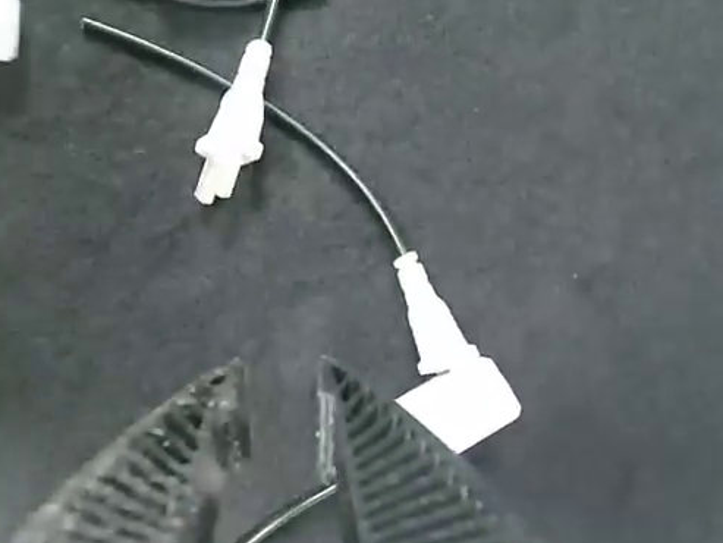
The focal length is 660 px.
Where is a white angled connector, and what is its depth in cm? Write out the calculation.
Location: (229, 147)
Edges: (202, 201), (266, 77)
Apparent size = √((266 - 202)² + (201 - 77)²) = 140 px
Real size ≈ 4.3 cm
Depth = focal length × real size / apparent size = 660 × 4.3 / 140 = 20.3 cm
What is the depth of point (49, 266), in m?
0.207
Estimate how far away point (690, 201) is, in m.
0.236
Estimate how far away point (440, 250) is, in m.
0.223
